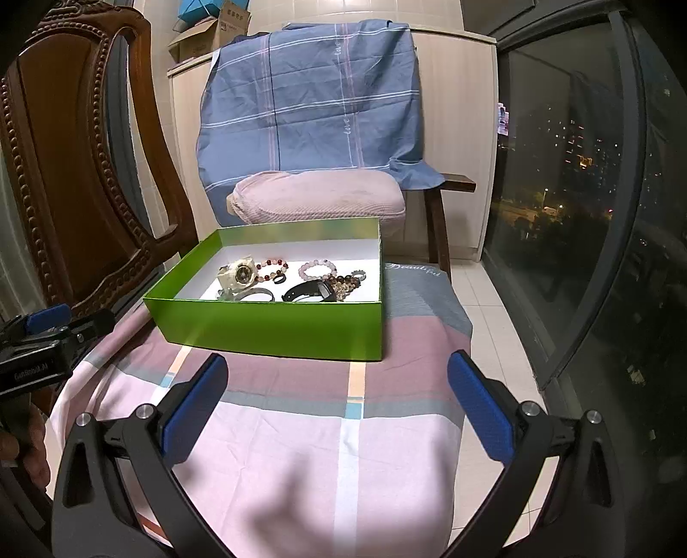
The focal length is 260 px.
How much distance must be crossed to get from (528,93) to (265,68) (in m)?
1.046

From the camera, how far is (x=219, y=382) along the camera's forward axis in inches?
3.95

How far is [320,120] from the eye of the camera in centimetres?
92.3

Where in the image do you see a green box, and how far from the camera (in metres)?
(275, 329), 0.241 metres

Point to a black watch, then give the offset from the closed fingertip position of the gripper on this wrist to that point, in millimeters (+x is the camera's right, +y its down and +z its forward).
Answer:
(309,292), offset (-39, -20, 209)

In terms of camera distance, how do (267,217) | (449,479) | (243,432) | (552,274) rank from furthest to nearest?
(552,274)
(267,217)
(243,432)
(449,479)

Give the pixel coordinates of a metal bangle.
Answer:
[258,295]

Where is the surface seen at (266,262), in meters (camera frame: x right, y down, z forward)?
(-0.121, -0.029, 0.431)

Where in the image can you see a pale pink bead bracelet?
[318, 268]

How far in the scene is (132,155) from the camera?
0.920 m

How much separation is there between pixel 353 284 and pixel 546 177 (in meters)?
0.808

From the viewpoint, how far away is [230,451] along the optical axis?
0.569 ft

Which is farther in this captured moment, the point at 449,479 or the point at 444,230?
the point at 444,230

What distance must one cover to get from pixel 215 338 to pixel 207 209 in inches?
50.01

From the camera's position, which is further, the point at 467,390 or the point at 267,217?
the point at 267,217

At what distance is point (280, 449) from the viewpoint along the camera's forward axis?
0.584 ft

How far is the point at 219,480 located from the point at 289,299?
0.224 metres

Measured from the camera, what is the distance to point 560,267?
0.592 m

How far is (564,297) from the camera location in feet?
1.847

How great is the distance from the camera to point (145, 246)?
0.319 meters

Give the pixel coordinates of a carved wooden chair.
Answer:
(73, 172)

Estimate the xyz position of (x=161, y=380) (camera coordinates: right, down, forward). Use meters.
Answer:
(-0.203, 0.115, 0.237)

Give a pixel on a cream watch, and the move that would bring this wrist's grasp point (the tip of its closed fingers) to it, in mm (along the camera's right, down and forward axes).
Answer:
(238, 273), offset (-146, -46, 236)
